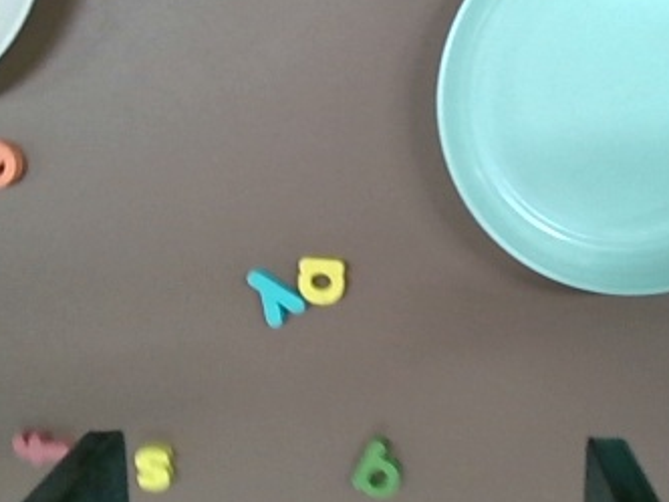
Sideways and up-down adjustment to point the claw at the blue plate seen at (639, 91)? [m] Round it. -> right by 0.13 m, up by 0.07 m
Ignoring left-right and up-down, how far ahead of the fingers along the gripper's pointing direction is the blue plate? [m] Round it. -> 0.25 m
